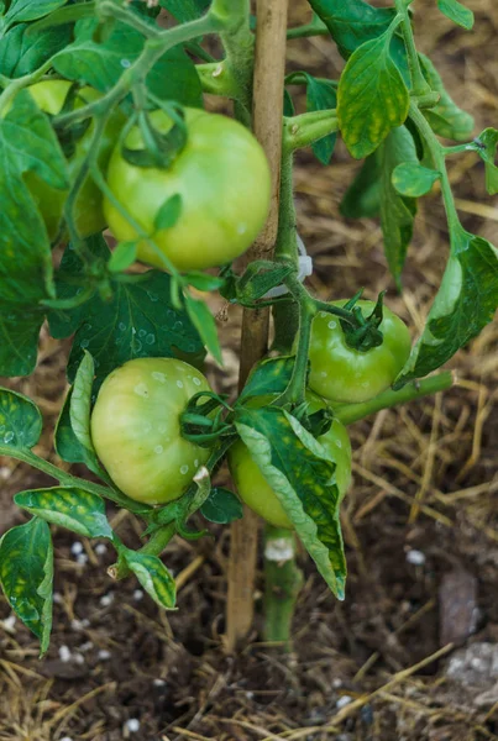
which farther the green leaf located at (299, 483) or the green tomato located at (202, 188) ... The green leaf.
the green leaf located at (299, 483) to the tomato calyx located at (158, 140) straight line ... 0.184m.
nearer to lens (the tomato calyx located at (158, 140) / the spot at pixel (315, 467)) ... The tomato calyx located at (158, 140).
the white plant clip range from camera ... 0.749m.
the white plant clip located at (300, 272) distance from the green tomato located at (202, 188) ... 0.187m.
